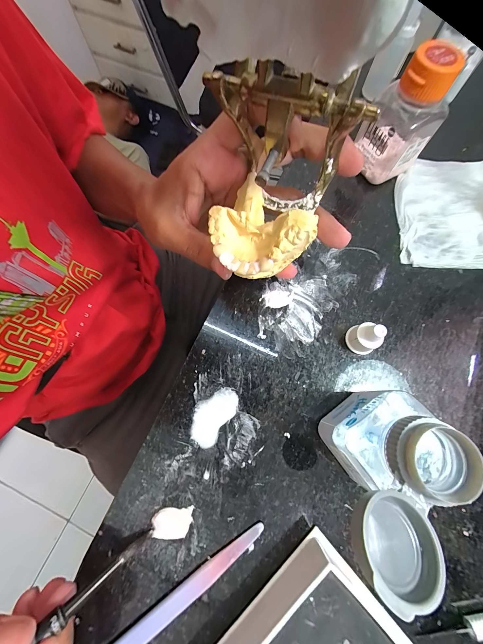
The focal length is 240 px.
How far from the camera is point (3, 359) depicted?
0.727 feet

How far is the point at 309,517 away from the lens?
140 millimetres

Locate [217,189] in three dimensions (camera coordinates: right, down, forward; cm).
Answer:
(-1.6, -8.7, 16.0)

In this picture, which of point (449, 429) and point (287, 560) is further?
point (287, 560)

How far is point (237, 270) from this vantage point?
0.14 m

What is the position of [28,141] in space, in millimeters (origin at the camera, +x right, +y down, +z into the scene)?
(-170, -144, 195)

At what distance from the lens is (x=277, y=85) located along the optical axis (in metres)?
0.10

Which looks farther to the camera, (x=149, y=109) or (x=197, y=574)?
(x=149, y=109)

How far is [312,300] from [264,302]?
3.5cm

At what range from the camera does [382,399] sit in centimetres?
12.3

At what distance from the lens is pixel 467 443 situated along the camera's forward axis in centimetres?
8.8

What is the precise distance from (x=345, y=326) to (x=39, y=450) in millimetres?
1136

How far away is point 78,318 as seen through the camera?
11.11 inches

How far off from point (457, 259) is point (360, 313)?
0.09 m

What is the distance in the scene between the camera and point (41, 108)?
0.21m

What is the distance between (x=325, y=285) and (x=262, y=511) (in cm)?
15.0

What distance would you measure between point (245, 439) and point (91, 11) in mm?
1585

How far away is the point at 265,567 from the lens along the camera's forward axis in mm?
133

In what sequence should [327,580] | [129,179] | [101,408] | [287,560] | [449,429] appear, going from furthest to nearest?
[101,408] > [129,179] > [287,560] > [327,580] > [449,429]

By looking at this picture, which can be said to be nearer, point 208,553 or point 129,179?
point 208,553

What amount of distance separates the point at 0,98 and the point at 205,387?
0.817ft

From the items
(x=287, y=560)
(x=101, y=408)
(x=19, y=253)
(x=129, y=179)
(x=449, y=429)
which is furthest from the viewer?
(x=101, y=408)

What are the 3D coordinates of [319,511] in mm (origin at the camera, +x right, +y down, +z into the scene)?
(45, 110, 141)
